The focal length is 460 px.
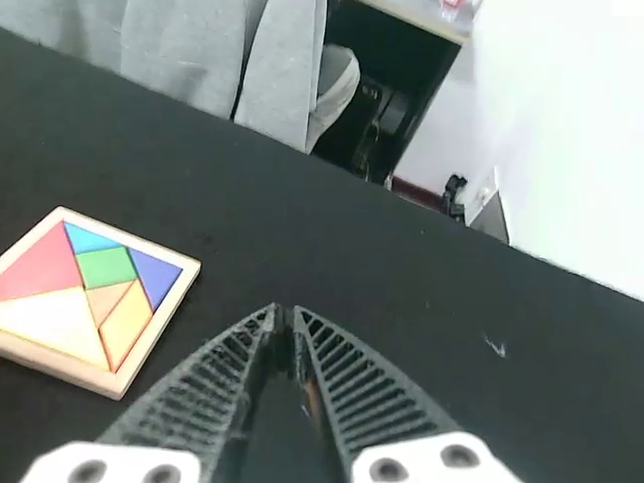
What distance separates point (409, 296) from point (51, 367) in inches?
10.73

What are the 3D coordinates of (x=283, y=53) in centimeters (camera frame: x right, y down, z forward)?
(-5.2, -28.4, 72.1)

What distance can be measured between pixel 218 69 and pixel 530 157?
127.1 cm

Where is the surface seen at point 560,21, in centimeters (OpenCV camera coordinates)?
(87.4, -76.1, 163.6)

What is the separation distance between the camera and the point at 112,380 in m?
0.276

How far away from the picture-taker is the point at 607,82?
1297mm

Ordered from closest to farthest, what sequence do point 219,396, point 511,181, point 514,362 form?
point 219,396, point 514,362, point 511,181

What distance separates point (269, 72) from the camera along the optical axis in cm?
73.3

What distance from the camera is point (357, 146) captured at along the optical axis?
7.660ft

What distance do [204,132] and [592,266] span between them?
0.973 meters

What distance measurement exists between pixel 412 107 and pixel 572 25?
78.2 cm

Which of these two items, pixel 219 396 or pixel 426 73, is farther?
pixel 426 73

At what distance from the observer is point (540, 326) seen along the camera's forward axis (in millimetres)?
424

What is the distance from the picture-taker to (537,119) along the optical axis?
5.430 feet

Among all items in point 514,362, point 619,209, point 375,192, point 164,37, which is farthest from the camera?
point 619,209

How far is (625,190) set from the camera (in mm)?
1056

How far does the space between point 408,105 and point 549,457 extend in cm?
207.7

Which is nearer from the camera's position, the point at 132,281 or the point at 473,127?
the point at 132,281

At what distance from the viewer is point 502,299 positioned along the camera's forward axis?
43.5cm

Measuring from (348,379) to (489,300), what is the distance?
1.211 ft

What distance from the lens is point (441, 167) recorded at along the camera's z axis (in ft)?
7.791

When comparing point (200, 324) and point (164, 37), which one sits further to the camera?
point (164, 37)

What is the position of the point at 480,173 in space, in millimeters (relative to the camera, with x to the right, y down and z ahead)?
(736, -273, 2052)
